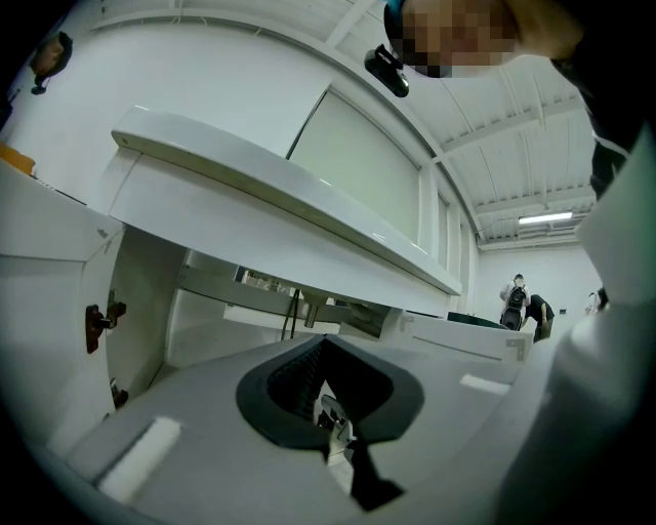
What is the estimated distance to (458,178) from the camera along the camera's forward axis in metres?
1.766

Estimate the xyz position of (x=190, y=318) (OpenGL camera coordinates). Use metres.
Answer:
(-0.500, -0.225, -0.467)

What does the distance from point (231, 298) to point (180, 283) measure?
19.1 cm

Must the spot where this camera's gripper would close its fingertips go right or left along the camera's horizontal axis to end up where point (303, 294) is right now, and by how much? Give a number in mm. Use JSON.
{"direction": "left", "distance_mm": 66}

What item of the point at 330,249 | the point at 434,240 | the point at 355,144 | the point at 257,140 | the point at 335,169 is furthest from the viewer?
the point at 434,240

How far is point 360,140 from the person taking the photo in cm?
122.1

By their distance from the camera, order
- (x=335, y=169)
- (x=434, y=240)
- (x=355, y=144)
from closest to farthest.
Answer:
(x=335, y=169) → (x=355, y=144) → (x=434, y=240)

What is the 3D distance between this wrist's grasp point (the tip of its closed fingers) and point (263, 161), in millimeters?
152

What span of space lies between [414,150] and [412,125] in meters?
0.322

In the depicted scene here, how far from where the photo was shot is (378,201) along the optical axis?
126.2cm

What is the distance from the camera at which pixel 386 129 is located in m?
1.436

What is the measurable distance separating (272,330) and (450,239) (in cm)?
277.3

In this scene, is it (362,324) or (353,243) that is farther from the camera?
(362,324)

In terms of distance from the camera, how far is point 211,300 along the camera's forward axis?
51.5 centimetres

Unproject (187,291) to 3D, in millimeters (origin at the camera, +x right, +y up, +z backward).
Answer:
(-499, -120, -466)

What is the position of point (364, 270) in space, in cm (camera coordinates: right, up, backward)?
(6.3, -1.6, -22.5)

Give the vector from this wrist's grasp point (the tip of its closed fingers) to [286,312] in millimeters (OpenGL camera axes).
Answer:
(-153, -166, -508)

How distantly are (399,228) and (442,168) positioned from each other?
5.391 ft

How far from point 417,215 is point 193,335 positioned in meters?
2.134

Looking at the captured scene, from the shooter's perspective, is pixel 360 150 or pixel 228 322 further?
pixel 360 150

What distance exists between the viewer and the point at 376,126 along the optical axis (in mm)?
1389

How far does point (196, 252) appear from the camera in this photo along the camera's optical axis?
48.5 cm

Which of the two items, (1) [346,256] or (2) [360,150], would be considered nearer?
(1) [346,256]

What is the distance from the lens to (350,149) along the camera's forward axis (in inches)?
45.10

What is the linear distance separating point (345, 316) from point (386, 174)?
4.530 feet

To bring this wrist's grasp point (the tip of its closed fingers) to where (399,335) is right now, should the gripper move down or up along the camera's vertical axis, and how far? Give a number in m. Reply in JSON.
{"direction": "down", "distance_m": 0.133}

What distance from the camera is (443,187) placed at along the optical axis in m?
1.948
